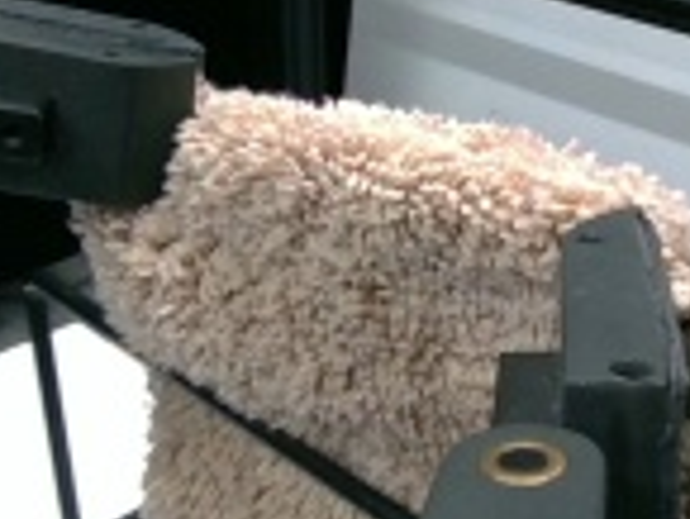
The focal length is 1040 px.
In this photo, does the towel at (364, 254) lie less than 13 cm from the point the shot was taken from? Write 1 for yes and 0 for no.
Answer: 0
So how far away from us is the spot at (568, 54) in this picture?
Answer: 159.2 cm
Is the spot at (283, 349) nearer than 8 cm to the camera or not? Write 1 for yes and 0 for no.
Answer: 0
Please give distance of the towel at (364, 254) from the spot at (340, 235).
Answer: 0.5 cm
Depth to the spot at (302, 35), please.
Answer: 158.3 cm
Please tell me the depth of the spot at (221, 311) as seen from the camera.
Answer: 16.9 cm
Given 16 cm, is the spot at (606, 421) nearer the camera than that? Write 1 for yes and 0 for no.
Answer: 1
